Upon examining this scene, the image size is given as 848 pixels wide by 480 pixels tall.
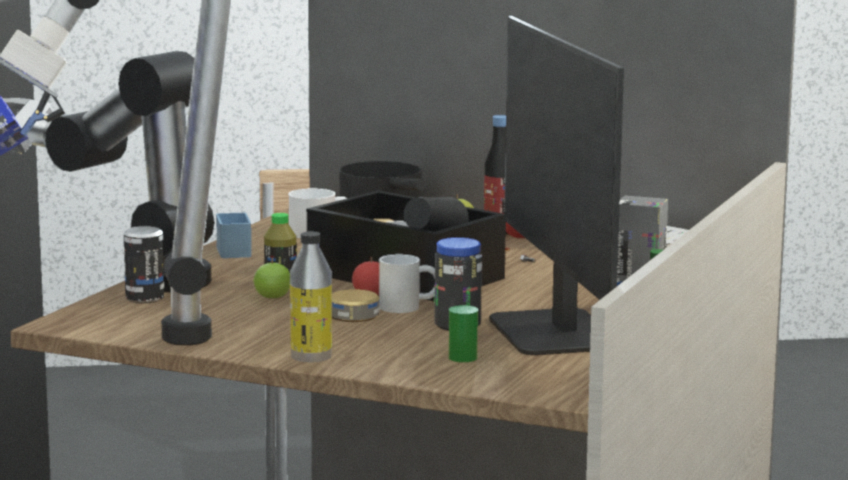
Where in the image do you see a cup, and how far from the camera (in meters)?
(435, 213), 3.349 meters

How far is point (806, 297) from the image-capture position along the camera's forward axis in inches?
248.27

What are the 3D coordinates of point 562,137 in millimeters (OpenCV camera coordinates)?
(217, -161, 2991)

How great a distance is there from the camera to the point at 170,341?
302.9 centimetres

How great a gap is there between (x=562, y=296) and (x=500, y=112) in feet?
2.876

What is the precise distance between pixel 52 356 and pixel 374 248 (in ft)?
9.415

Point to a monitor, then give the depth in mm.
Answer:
(562,180), 3002 mm

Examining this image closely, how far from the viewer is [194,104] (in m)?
2.961

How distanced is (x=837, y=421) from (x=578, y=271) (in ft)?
9.224

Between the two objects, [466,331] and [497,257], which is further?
[497,257]

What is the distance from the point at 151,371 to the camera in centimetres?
595.5

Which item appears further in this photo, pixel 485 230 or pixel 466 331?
pixel 485 230

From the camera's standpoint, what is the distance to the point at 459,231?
3.306m

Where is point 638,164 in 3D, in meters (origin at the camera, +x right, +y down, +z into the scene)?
(0.425, -0.149, 3.775)

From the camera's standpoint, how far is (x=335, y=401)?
13.695 ft

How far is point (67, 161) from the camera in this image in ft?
11.243

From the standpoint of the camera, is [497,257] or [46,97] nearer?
[46,97]

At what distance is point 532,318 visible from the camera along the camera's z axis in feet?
10.351

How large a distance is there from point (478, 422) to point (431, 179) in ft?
1.735
